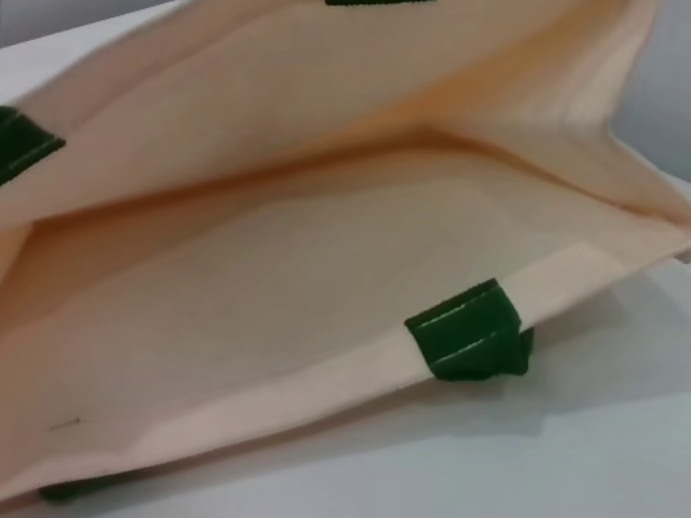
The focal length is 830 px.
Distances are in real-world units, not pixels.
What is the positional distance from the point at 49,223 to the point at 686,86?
337mm

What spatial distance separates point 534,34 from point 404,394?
0.150 m

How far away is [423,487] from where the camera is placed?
27.9cm

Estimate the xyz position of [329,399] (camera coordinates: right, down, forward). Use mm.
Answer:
(-6, 53, 307)

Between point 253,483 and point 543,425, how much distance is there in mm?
105

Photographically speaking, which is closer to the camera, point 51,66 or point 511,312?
point 511,312

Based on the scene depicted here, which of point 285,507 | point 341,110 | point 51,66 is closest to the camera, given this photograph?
point 285,507

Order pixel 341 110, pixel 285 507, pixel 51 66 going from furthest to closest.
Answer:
1. pixel 51 66
2. pixel 341 110
3. pixel 285 507

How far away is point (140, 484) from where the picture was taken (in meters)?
0.296

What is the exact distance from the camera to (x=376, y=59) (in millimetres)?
343

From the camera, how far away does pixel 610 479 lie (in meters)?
0.273

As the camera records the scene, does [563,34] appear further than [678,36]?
No

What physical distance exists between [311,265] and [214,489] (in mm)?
122

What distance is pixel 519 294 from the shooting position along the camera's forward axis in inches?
12.25

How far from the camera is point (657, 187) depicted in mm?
305

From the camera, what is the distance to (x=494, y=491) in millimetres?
274

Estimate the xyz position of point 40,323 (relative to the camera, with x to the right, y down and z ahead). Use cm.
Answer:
(-13.5, 2.9, 36.9)

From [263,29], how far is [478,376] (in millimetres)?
149

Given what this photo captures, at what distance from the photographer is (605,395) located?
0.305m

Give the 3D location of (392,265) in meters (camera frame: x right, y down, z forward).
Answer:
(0.021, 0.003, 0.364)

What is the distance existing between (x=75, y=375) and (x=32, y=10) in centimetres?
58.3

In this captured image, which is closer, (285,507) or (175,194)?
(285,507)

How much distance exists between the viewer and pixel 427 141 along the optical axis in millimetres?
433
